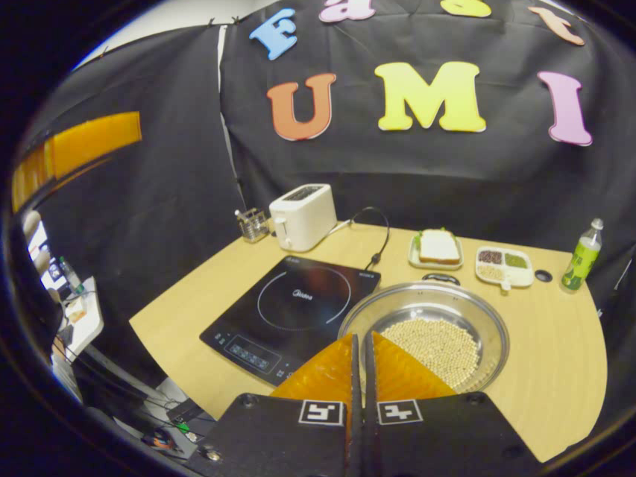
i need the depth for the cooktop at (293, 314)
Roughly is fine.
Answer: 43 centimetres
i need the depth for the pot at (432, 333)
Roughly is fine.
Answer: 38 centimetres
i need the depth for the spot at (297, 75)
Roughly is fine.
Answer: 73 centimetres
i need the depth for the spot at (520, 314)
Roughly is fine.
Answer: 35 centimetres
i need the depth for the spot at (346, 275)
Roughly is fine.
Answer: 52 centimetres
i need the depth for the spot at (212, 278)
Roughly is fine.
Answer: 65 centimetres
